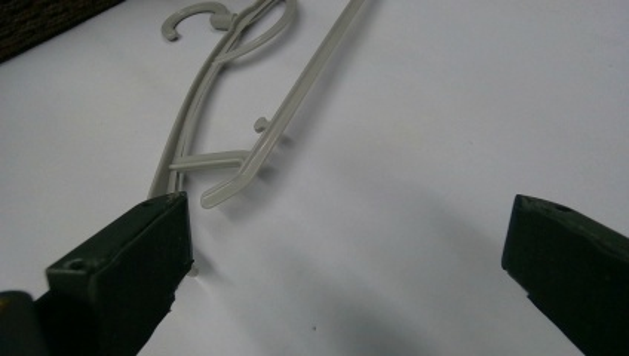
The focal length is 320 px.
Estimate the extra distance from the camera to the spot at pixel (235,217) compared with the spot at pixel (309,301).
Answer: 0.031 m more distance.
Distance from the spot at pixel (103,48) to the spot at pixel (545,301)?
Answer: Just about 0.377 m.
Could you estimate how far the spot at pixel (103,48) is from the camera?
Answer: Somewhere near 0.306 m.
